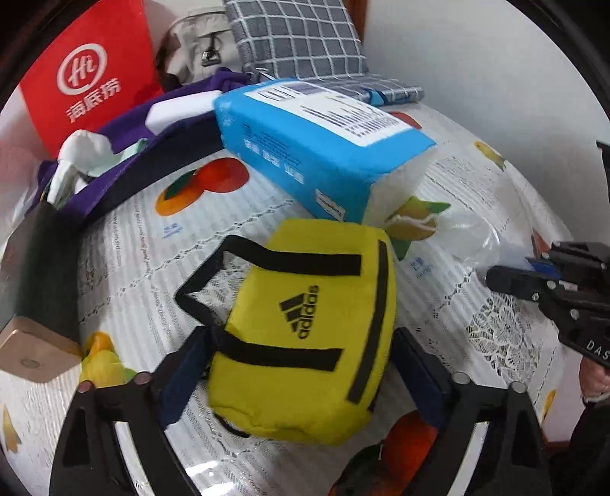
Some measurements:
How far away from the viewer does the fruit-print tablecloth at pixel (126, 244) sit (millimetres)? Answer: Approximately 145 mm
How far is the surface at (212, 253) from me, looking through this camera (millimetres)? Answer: Approximately 142 mm
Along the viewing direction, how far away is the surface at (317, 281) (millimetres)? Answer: Approximately 99 mm
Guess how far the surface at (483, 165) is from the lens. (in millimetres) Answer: Approximately 216 mm
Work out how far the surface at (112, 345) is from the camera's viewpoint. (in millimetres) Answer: Approximately 106 mm
